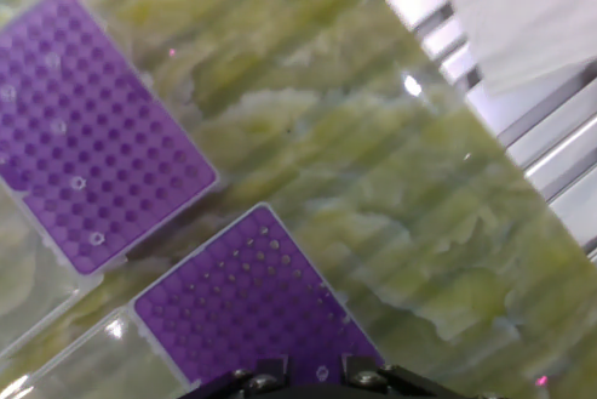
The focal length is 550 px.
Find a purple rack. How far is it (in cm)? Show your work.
Position in the image: (86, 147)
Edge pixels: (7, 185), (139, 80)
Span in the image = sqrt((139 - 7)**2 + (185 - 80)**2) = 169 px
Actual span ~ 8.0 cm
Distance from the camera = focal length * actual span / span in the image = 550 * 8.0 / 169 = 26.0 cm
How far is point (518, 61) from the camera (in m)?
0.317
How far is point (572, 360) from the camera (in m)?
0.314
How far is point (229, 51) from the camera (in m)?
0.310
